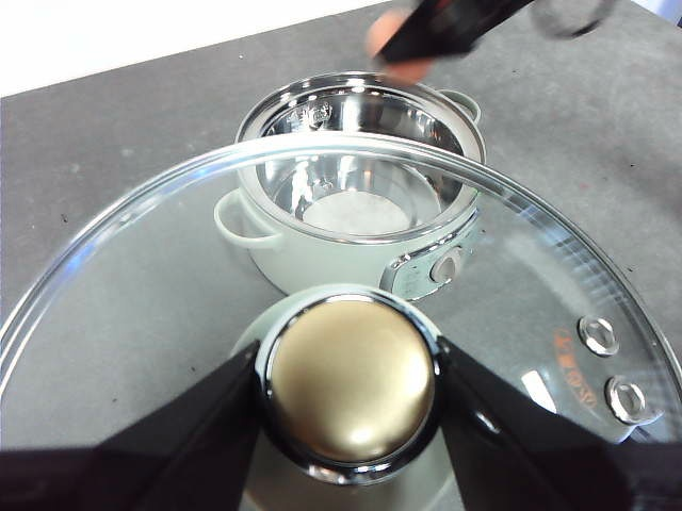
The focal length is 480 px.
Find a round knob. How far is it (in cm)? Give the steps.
Pixel: (352, 377)
Edges: (271, 381), (434, 381)
Apparent size = 434 - 271 = 163 px
True size: about 3.6 cm
Depth = focal length * true size / apparent size = 480 * 3.6 / 163 = 10.6 cm
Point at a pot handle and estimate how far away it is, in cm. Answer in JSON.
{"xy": [266, 242], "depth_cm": 41.0}
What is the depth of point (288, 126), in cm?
50.5
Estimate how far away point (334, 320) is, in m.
0.110
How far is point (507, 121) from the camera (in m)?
0.699
